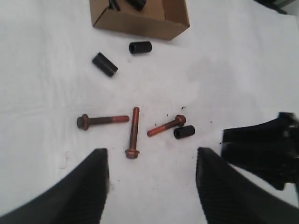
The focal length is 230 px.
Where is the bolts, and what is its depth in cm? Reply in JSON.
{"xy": [134, 132], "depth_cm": 32.7}
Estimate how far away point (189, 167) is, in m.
0.38
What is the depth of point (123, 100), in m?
0.34
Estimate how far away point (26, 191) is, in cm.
24.7
